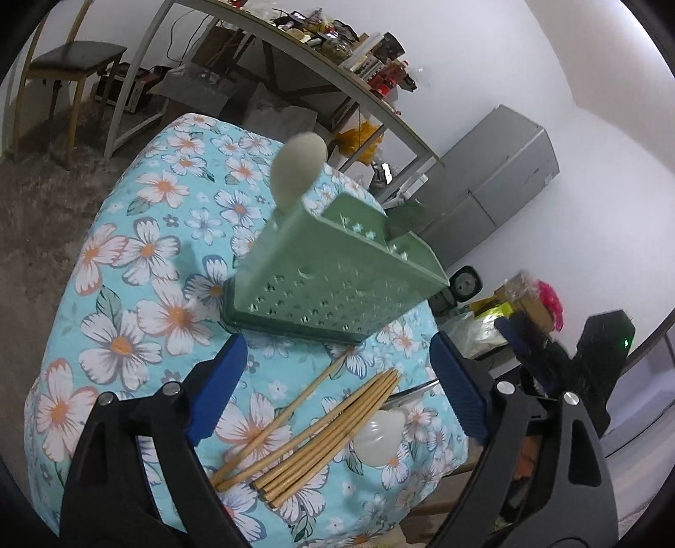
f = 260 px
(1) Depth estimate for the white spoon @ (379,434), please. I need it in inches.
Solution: About 9.4 inches.
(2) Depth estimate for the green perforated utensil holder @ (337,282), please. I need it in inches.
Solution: About 8.3 inches.
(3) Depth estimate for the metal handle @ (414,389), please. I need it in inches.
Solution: About 11.5 inches.
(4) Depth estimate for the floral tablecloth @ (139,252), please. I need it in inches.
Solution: About 7.1 inches.
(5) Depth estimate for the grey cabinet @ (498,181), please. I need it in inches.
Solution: About 65.9 inches.
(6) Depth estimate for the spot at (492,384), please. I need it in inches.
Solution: About 3.0 inches.
